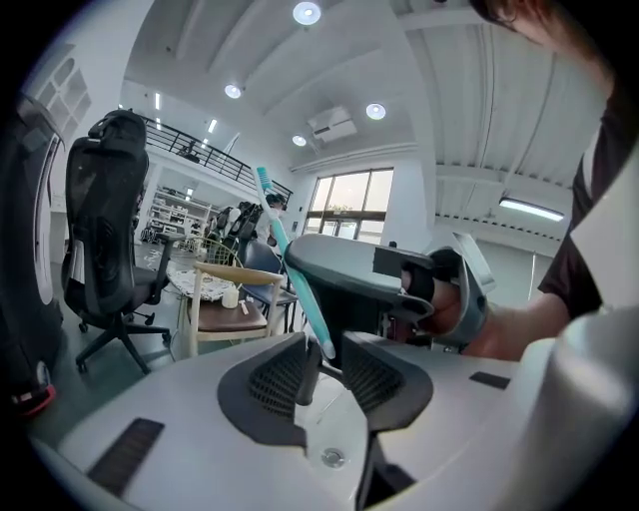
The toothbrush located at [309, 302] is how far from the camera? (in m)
Around 0.10 m.
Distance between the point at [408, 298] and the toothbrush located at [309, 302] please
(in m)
About 0.07 m.
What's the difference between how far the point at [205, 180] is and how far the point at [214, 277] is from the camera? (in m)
That's about 2.95 m.
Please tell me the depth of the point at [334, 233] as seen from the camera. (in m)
Roughly 5.36 m.
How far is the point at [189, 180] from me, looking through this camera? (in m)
About 3.77 m.
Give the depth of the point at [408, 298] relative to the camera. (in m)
0.09 m.
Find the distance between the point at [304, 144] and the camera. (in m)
It's 4.81 m away.
